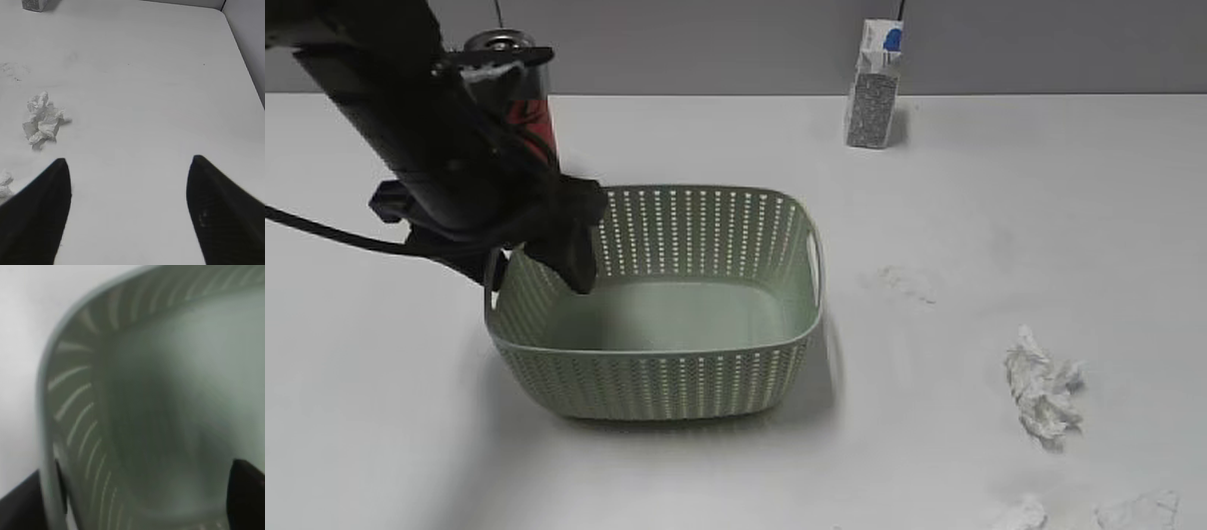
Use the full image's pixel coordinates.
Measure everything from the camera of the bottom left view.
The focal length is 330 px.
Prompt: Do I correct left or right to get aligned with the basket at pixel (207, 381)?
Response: Right

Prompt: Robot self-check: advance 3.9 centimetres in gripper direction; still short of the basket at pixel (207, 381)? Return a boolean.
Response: True

